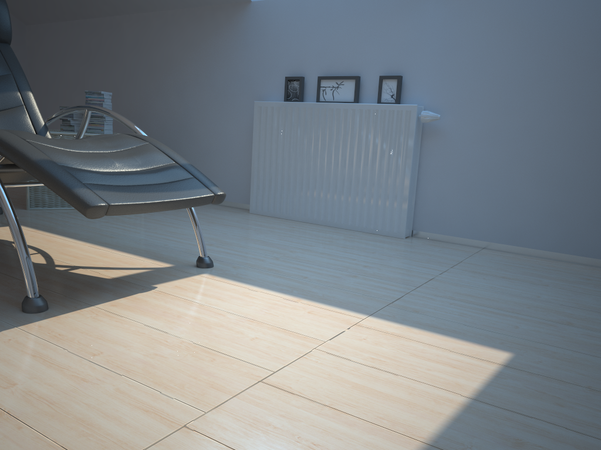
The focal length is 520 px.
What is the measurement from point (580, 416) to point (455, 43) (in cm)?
234

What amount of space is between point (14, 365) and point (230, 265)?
1.13 metres

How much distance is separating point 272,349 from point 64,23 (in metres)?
4.66

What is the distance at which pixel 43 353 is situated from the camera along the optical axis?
52.3 inches

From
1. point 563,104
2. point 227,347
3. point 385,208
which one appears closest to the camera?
point 227,347

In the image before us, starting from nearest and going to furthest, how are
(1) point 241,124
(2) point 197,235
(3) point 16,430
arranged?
(3) point 16,430
(2) point 197,235
(1) point 241,124

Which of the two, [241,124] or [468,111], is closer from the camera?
[468,111]

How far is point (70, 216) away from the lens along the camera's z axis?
324 centimetres

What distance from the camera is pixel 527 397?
4.10 feet

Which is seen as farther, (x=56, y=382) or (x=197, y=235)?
(x=197, y=235)

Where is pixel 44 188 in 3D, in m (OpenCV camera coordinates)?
(-1.67, -0.24, 3.41)

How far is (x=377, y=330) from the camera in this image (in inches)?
64.2

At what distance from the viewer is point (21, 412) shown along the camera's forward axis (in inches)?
41.7

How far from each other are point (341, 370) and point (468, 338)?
494 millimetres

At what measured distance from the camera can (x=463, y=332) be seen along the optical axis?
1655 millimetres

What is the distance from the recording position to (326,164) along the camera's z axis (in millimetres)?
3393

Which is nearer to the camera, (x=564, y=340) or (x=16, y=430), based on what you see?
(x=16, y=430)

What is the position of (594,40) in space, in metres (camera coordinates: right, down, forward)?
(1.48, -0.93, 2.61)

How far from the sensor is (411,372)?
1.34 meters

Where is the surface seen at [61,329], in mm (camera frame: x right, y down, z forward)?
(-685, 298, 1491)

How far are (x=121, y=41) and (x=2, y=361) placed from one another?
3.85 meters

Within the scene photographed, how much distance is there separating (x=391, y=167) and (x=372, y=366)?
1951mm

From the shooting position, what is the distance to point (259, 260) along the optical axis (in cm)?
242
